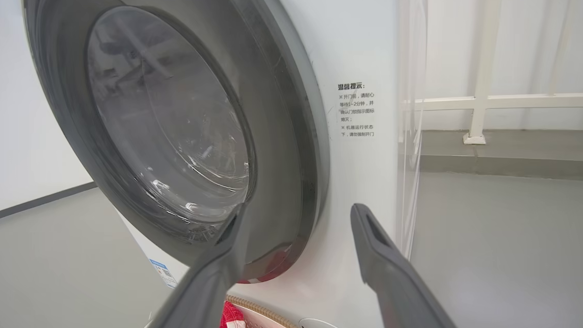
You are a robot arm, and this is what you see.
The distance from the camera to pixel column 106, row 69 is 38.1 cm.
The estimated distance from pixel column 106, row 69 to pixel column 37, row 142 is 184.6 cm.
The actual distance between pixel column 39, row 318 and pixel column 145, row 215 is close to 70.0 cm.
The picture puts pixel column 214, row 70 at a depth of 24.7 cm.
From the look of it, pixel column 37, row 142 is 160.4 cm from the camera.
